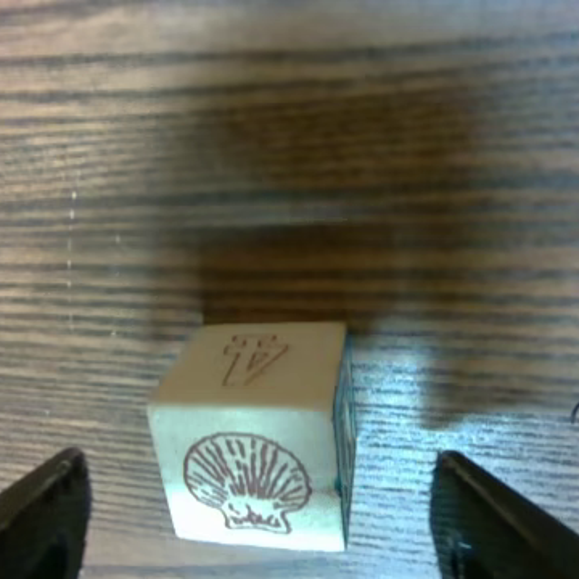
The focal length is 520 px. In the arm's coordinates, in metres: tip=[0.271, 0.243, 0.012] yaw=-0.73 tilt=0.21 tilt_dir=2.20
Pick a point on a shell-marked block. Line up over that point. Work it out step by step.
Shell-marked block: at (250, 409)
Going straight down, the gripper lands at: (256, 478)
Offset right in the picture ≈ 0.001 m
Offset up in the picture ≈ 0.022 m
Picture right, in the arm's axes = (cos(yaw), sin(yaw)) = (cos(-0.73), sin(-0.73)) = (0.745, -0.667)
Picture up, in the arm's axes = (-sin(yaw), cos(yaw)) = (0.667, 0.745)
Move = offset right × picture right + offset up × picture up = 0.001 × (0.745, -0.667) + 0.022 × (0.667, 0.745) = (0.015, 0.016) m
Goal = tip + move = (0.271, 0.243) + (0.015, 0.016) = (0.286, 0.259) m
Length of the move = √(0.015² + 0.016²) = 0.022 m
Lined up before the move (within 0.02 m)? 0.022 ≥ 0.02, so no
